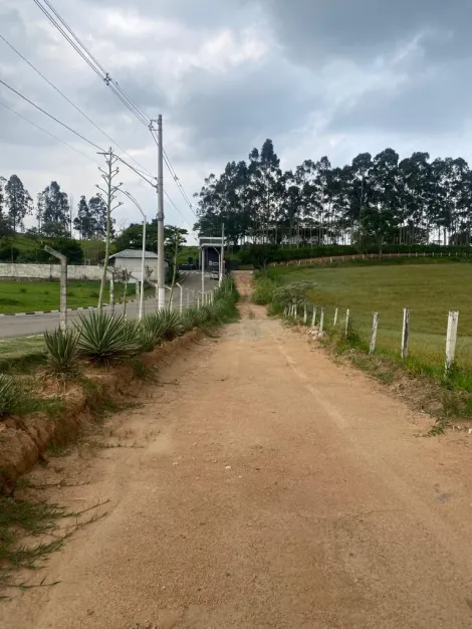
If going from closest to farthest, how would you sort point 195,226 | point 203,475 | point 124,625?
point 124,625 → point 203,475 → point 195,226

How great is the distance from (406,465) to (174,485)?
8.22ft

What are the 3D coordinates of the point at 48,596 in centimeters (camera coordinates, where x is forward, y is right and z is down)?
(304, -117, 176)

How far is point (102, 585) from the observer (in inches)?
123

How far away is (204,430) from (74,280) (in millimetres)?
60722

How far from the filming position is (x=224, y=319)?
28391 millimetres

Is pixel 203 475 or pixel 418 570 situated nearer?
pixel 418 570

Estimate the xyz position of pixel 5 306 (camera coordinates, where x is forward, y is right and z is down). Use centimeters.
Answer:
(3006, -1427, -47)

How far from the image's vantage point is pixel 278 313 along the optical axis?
1303 inches

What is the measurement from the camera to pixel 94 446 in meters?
5.75

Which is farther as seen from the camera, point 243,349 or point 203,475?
point 243,349

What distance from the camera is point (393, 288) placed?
47.6 m

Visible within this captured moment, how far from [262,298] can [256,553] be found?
40728mm

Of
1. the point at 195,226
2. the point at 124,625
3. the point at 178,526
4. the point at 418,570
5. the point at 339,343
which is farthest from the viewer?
the point at 195,226

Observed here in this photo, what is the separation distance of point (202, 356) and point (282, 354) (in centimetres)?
243

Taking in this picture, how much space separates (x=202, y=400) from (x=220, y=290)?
113 feet

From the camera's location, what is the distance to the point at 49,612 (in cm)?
290

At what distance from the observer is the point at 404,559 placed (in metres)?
3.42

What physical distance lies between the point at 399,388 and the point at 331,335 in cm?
717

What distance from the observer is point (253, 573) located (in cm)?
324

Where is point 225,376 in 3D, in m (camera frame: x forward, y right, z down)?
(10.73, -0.23, 1.36)

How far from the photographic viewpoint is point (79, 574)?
10.7 feet

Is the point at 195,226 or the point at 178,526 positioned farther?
the point at 195,226
